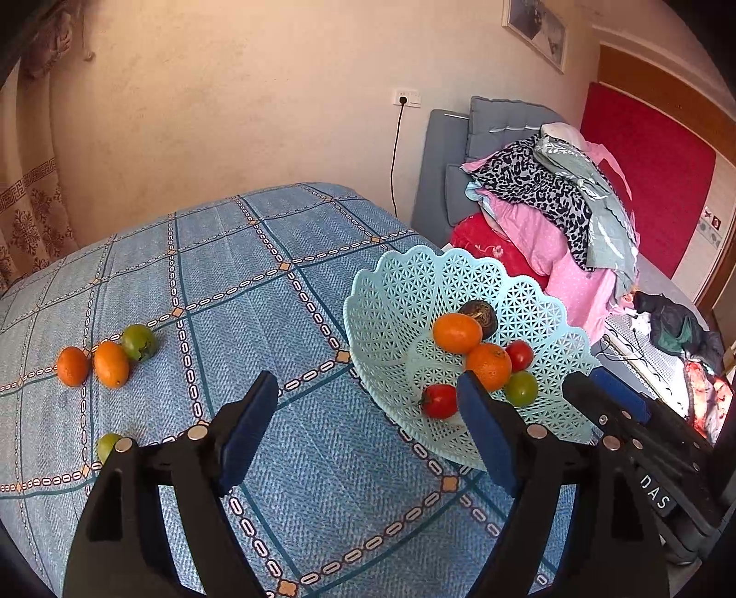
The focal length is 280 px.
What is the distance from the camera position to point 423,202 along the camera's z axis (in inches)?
58.57

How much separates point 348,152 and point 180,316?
115.0cm

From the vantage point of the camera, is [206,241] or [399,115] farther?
[399,115]

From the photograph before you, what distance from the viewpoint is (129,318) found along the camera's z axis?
8.74 inches

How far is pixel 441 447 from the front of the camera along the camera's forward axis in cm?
12.6

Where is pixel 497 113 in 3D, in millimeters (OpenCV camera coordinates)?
(695, -981, 1117)

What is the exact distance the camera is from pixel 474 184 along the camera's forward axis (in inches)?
48.46

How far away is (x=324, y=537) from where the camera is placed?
127mm

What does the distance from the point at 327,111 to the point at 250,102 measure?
327 mm

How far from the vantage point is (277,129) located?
0.917 meters

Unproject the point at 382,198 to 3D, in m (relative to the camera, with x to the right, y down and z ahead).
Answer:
(0.094, -0.547, 1.421)

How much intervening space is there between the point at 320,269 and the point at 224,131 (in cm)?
90.6

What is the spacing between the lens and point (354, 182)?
1273mm

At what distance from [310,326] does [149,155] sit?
1003 mm

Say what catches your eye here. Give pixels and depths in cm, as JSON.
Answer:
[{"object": "green fruit", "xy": [140, 342], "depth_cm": 18.2}]

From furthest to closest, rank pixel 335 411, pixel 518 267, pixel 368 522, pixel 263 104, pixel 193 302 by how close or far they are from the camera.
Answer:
pixel 518 267 > pixel 263 104 > pixel 193 302 > pixel 335 411 > pixel 368 522

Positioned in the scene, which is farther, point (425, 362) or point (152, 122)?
point (152, 122)

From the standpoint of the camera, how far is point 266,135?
912 mm
